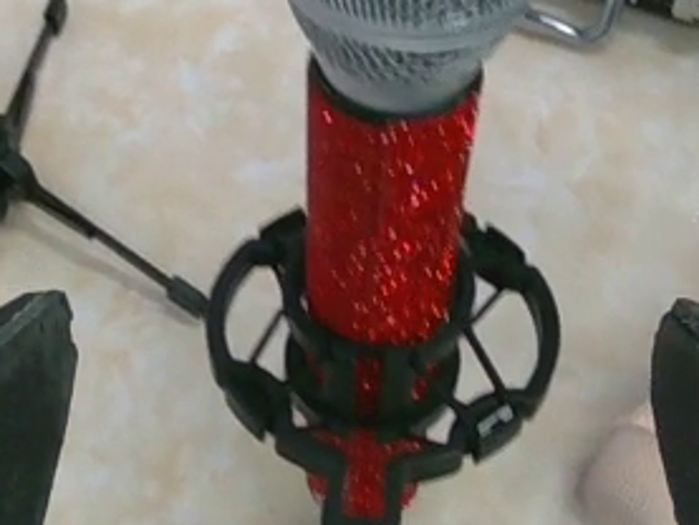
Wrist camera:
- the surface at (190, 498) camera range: 46.0 centimetres
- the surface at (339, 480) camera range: 27.3 centimetres
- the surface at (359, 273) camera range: 26.7 centimetres
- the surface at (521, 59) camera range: 57.7 centimetres
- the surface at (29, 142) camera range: 55.6 centimetres
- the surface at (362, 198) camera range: 24.7 centimetres
